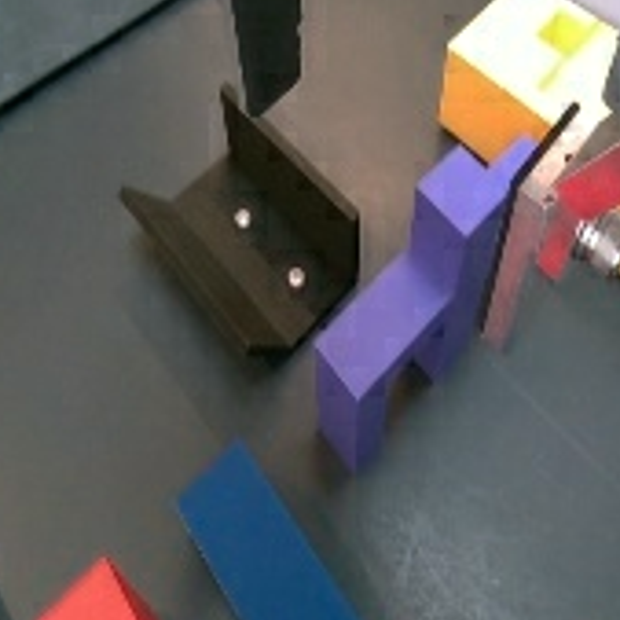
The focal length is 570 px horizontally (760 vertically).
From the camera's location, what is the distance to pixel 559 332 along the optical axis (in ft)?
1.104

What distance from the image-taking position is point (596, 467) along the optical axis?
299 mm

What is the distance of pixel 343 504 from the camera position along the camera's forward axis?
0.299m

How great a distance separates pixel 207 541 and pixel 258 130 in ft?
0.607

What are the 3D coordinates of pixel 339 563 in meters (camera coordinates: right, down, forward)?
(0.015, 0.095, 0.286)

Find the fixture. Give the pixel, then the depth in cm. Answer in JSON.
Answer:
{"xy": [247, 243], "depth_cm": 36.7}

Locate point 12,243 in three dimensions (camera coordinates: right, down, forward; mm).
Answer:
(-193, -32, 383)

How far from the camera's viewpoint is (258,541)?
256 millimetres

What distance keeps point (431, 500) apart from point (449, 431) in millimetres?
33

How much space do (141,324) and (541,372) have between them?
0.782ft

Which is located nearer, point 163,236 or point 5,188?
point 163,236

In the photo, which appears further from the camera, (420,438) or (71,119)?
(71,119)

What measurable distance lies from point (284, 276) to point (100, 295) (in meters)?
0.114

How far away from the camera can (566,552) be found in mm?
281

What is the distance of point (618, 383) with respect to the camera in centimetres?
32.0

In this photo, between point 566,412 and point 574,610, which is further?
point 566,412

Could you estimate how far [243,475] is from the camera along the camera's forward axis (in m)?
0.269

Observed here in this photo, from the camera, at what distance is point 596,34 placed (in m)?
0.378
